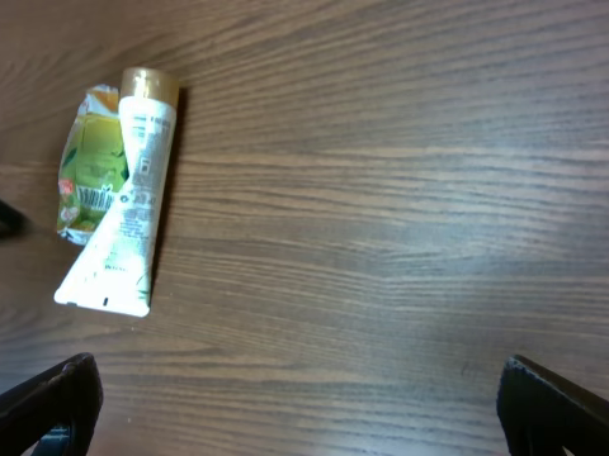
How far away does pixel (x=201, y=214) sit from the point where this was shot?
14.0 inches

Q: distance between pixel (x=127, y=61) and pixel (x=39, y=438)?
16.0 inches

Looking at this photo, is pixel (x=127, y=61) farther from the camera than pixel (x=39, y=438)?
Yes

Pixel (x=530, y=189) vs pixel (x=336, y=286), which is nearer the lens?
Pixel (x=530, y=189)

